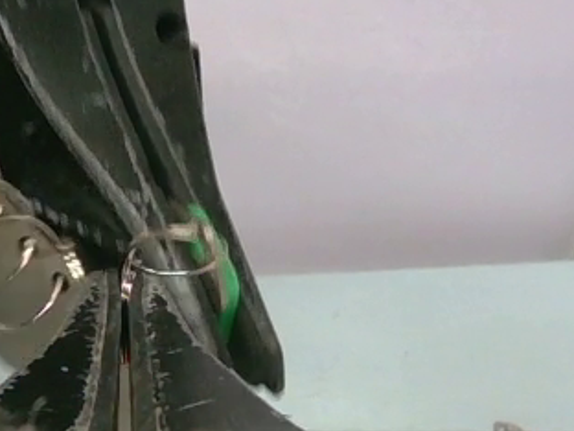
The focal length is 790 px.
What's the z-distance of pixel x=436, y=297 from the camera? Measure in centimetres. 81.5 cm from the camera.
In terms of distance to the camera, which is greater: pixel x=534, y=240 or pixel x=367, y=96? Pixel x=534, y=240 is further.
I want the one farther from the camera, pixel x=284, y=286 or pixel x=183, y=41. My answer is pixel x=284, y=286.
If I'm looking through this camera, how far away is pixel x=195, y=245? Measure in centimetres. Around 15.8 cm.
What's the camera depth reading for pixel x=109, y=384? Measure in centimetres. 9.0 cm, roughly.
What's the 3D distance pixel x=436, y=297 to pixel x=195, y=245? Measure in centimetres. Around 67.9 cm, point to point.
